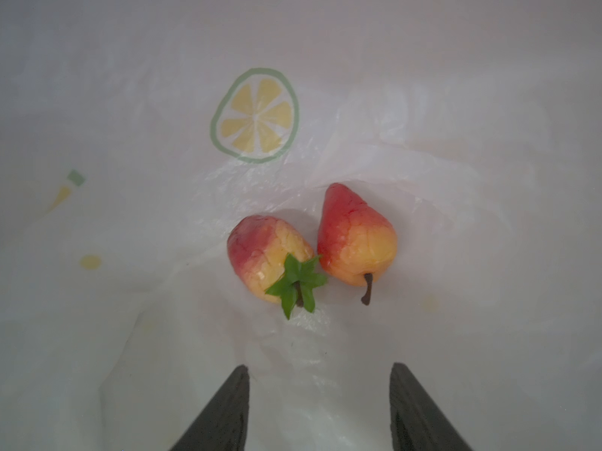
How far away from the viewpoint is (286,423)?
0.155m

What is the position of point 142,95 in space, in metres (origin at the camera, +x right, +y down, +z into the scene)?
(-0.183, -0.140, 0.290)

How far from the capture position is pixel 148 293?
0.205 m

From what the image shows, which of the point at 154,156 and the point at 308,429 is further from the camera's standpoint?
the point at 154,156

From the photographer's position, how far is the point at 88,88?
1.013 ft

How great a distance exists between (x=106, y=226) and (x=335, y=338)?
0.732 ft

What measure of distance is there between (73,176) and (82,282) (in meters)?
0.118

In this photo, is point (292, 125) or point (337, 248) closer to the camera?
point (337, 248)

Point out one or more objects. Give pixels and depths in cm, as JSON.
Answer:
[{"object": "thin white plastic bag", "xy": [83, 117], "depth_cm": 29.4}]

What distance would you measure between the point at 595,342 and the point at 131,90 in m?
0.452

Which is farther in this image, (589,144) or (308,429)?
(589,144)

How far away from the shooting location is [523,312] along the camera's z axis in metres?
0.161

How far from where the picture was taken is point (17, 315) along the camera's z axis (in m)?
0.212

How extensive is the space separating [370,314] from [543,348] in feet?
0.330

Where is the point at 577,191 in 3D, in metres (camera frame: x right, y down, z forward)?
(0.207, -0.024, 0.190)

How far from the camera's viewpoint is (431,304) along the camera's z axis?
170 millimetres

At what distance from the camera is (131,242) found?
0.220m

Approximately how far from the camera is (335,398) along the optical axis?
0.514 ft
